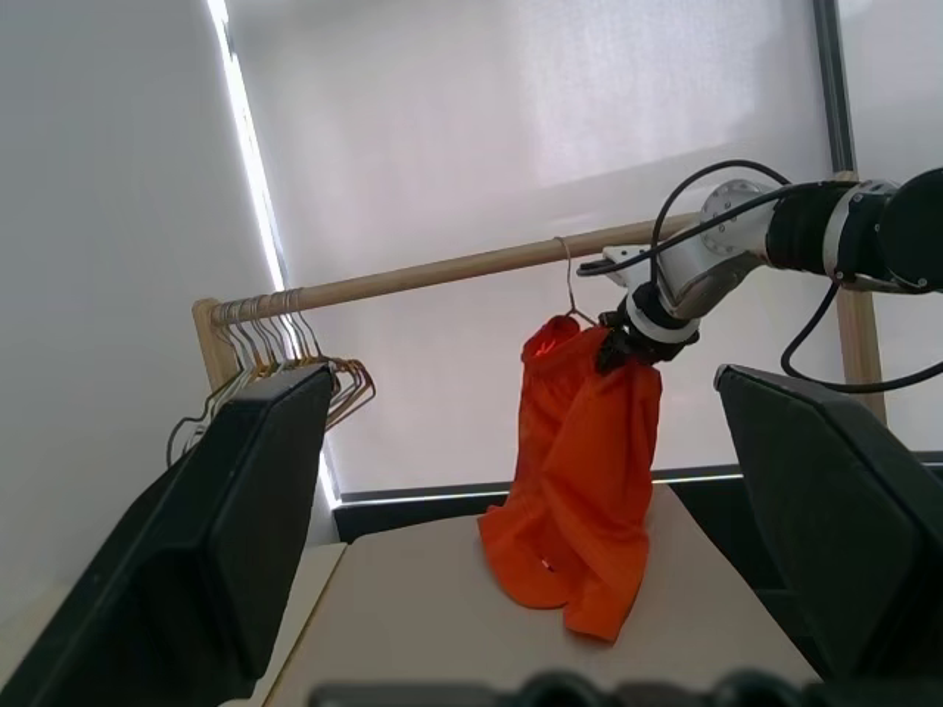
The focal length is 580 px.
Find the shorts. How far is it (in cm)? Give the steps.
Position in the image: (582, 488)
Edges: (546, 608), (607, 367)
Apparent span = √((607 - 546)² + (608 - 367)²) = 249 px
True span ≈ 25.1 cm
Depth = focal length · true span / apparent span = 580 · 25.1 / 249 = 58.5 cm
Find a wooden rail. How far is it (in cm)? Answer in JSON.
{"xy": [428, 276], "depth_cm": 77.5}
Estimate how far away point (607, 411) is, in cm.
61.5
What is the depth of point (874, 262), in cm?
34.2
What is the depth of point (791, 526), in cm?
8.2
